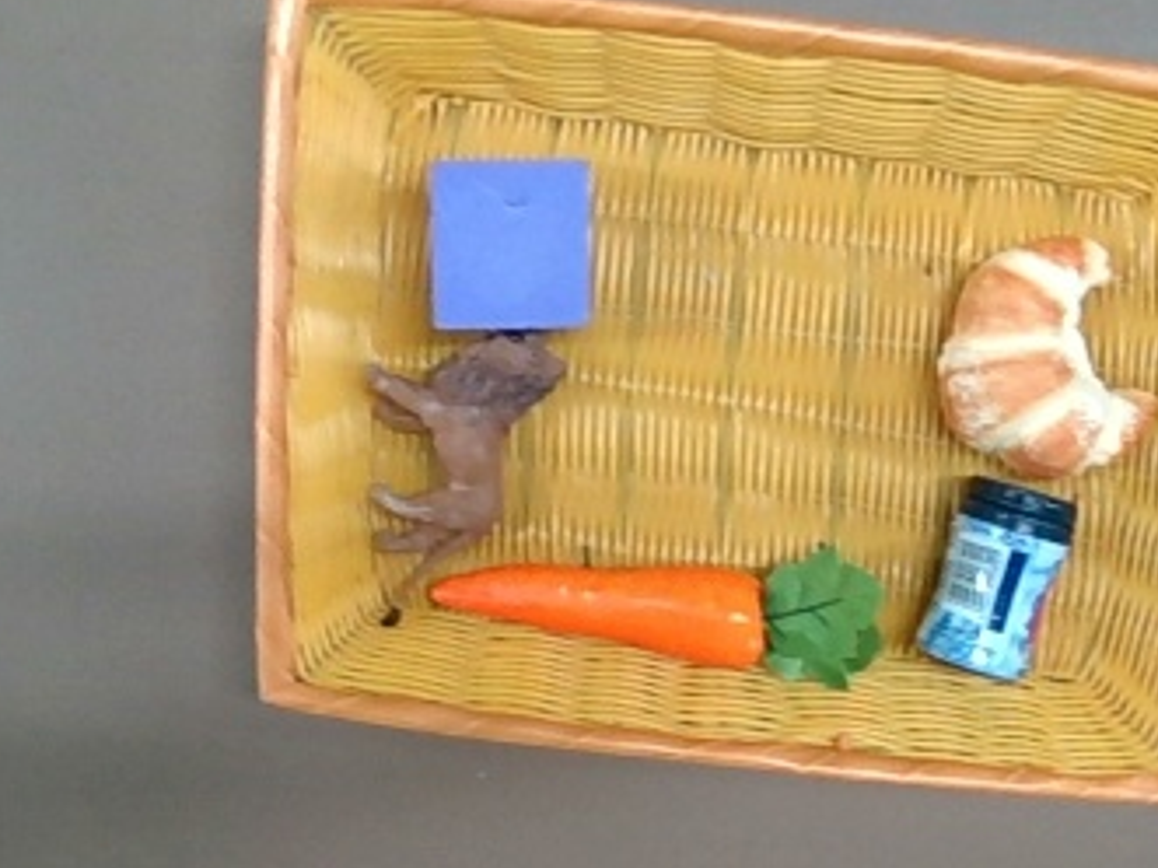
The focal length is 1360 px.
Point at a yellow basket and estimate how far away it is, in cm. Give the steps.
Location: (806, 183)
Edges: (713, 759), (797, 22)
Span in pixels = sqrt((797 - 713)^2 + (759 - 22)^2) = 742 px
True span: about 27.7 cm
Distance = focal length * true span / span in pixels = 1360 * 27.7 / 742 = 50.8 cm
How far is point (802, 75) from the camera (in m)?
0.508
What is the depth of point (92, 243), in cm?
55.9
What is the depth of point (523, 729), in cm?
52.8
